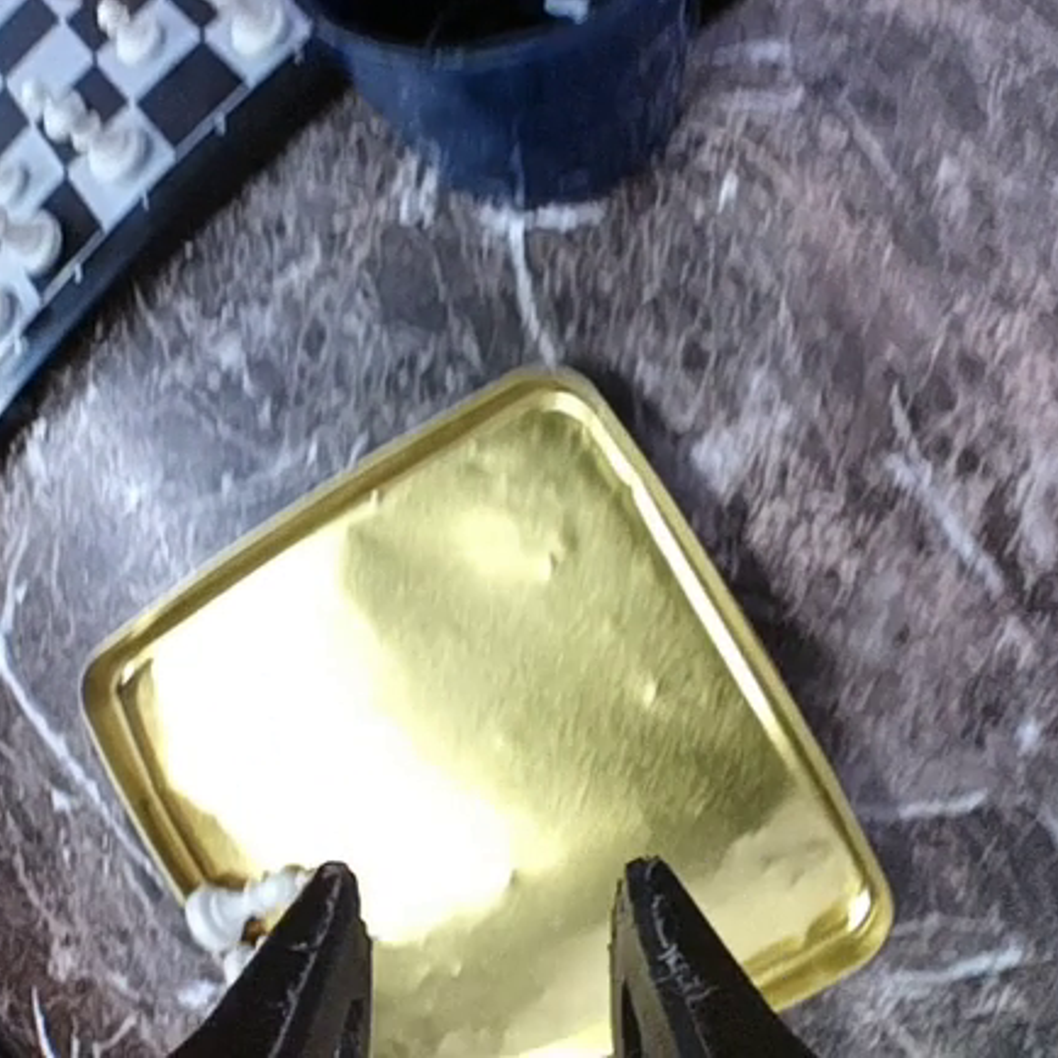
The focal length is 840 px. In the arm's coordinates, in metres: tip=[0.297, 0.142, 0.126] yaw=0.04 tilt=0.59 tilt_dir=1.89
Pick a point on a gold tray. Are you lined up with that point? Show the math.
Gold tray: pixel (535, 693)
Where the gripper would land: (575, 731)
Offset right in the image ≈ -0.011 m
Offset up in the image ≈ 0.010 m
Image right, in the arm's axes = (cos(yaw), sin(yaw)) = (cos(0.04), sin(0.04)) = (0.999, 0.040)
Image up, in the arm's axes = (-sin(yaw), cos(yaw)) = (-0.040, 0.999)
Move = offset right × image right + offset up × image up = -0.011 × (0.999, 0.040) + 0.010 × (-0.040, 0.999) = (-0.011, 0.010) m
Target = tip + move = (0.297, 0.142) + (-0.011, 0.010) = (0.286, 0.152) m
Length of the move = √((-0.011)² + 0.010²) = 0.015 m
Lined up (within 0.02 m)? 0.015 < 0.02, so yes
